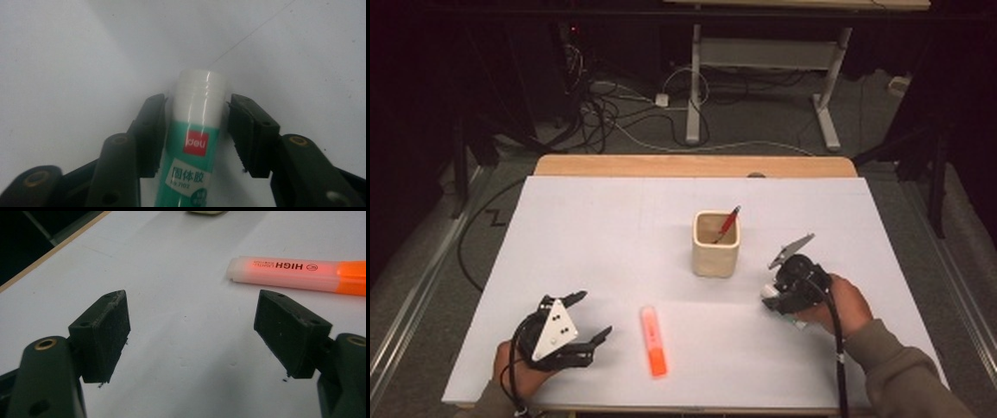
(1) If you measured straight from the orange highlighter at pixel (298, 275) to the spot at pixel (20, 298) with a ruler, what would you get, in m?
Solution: Approximately 0.359 m
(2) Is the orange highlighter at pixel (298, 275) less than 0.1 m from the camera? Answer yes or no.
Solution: No
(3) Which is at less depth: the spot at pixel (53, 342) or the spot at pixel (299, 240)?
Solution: The spot at pixel (53, 342)
